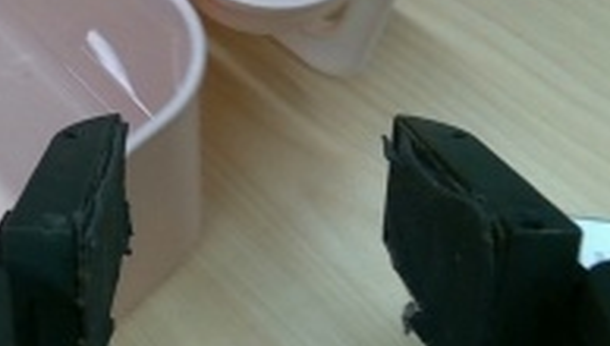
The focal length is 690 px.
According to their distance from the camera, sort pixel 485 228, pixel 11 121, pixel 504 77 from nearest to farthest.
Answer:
pixel 485 228 < pixel 11 121 < pixel 504 77

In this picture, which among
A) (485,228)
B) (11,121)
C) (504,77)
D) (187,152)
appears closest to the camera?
(485,228)

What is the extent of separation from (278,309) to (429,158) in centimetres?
18.2

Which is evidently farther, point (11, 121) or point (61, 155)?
point (11, 121)

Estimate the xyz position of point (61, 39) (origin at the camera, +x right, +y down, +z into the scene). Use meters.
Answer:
(-0.105, -0.057, 0.279)

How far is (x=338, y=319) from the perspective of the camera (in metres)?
0.267

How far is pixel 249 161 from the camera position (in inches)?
11.39

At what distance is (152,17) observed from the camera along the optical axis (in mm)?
181

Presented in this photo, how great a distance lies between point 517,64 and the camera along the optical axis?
0.324m

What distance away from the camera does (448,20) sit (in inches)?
12.99

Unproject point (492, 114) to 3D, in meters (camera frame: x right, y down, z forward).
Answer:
(0.079, -0.026, 0.311)

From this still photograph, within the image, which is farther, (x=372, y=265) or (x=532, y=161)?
(x=532, y=161)

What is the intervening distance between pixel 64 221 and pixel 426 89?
25.9 cm

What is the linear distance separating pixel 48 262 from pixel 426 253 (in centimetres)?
4.8

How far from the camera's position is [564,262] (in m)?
0.077

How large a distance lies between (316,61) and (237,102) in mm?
39

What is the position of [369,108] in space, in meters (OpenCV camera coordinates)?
(0.027, -0.029, 0.306)

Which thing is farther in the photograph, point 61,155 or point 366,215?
point 366,215

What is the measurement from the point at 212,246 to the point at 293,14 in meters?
0.116

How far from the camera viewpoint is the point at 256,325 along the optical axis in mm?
263

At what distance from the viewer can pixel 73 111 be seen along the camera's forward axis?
290 mm

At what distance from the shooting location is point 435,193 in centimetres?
8.9
